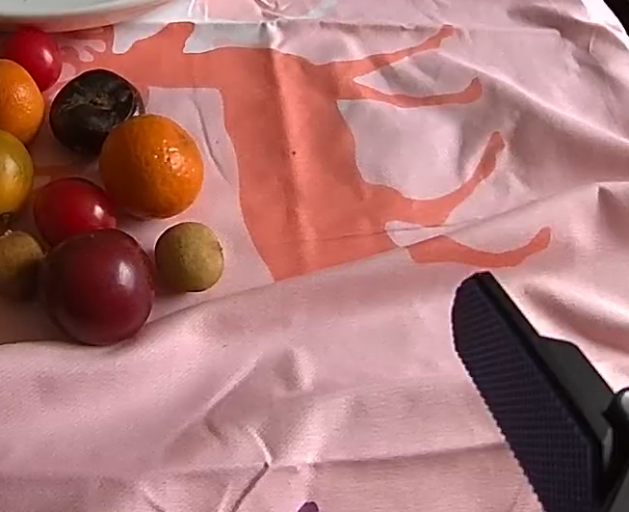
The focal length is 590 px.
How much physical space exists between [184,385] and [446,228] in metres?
0.126

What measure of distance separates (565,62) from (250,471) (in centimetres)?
27.6

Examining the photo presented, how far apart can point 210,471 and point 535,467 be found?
0.112 m

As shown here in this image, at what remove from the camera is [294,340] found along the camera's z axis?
0.690 ft

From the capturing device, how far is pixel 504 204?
261 millimetres

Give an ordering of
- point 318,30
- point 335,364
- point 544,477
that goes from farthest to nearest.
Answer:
1. point 318,30
2. point 335,364
3. point 544,477

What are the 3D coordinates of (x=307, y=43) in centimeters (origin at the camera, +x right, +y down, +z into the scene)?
(-0.2, -10.8, 29.2)

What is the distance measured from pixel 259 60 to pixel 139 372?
0.546ft

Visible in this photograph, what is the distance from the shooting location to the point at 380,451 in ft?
0.625

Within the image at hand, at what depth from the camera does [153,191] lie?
209mm

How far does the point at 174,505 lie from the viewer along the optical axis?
0.543 ft

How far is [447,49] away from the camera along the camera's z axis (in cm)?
30.5

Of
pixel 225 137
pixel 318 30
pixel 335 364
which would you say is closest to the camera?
pixel 335 364

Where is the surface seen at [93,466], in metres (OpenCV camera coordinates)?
(-0.064, 0.068, 0.168)

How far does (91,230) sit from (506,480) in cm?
17.0

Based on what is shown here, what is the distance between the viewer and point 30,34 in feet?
0.767

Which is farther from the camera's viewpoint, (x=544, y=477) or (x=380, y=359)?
(x=380, y=359)

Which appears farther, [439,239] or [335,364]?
[439,239]

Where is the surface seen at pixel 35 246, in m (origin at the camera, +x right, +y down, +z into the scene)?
(-0.099, 0.000, 0.196)

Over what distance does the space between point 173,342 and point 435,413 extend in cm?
9.3

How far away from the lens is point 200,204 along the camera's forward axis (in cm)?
23.8

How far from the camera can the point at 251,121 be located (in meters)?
0.262

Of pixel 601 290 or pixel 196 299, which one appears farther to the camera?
pixel 601 290
